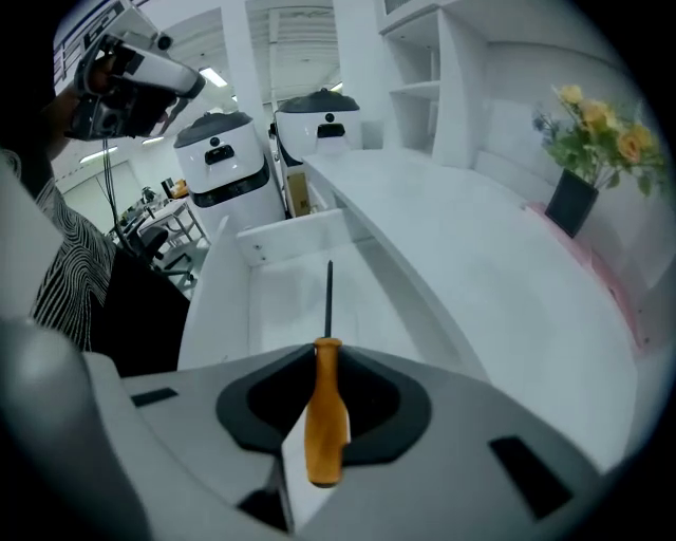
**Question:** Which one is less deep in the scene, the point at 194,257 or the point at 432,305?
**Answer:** the point at 432,305

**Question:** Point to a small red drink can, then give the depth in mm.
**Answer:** not in this picture

